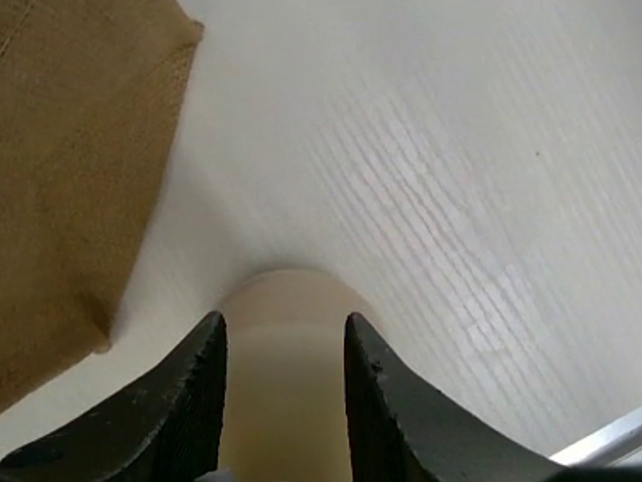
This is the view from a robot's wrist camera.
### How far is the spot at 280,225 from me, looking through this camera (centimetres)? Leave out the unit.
27.4

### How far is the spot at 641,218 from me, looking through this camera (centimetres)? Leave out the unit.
28.2

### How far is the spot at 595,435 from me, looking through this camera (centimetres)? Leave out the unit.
28.9

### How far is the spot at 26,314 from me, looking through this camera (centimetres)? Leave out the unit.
20.0

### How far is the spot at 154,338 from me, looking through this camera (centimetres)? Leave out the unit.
27.5

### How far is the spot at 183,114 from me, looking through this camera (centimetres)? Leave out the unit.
26.9

